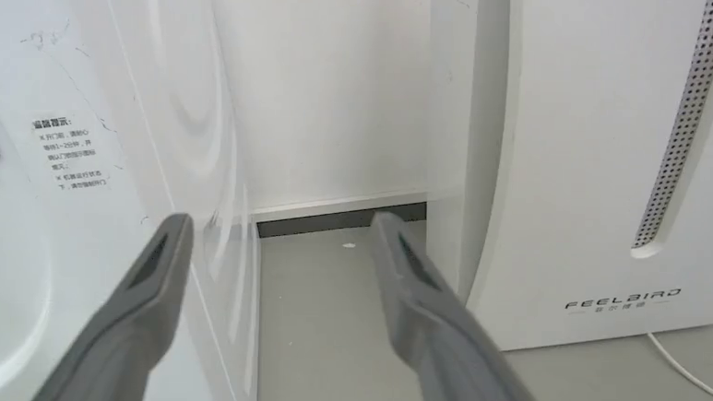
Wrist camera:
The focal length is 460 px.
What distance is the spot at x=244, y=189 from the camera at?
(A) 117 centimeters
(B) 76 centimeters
B
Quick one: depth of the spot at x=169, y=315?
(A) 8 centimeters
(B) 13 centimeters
A
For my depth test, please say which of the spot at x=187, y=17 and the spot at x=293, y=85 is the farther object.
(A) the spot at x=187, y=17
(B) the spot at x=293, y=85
B
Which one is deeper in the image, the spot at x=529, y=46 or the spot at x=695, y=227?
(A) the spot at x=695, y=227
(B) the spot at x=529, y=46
A
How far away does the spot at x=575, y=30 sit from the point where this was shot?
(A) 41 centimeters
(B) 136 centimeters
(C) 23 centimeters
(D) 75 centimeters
A
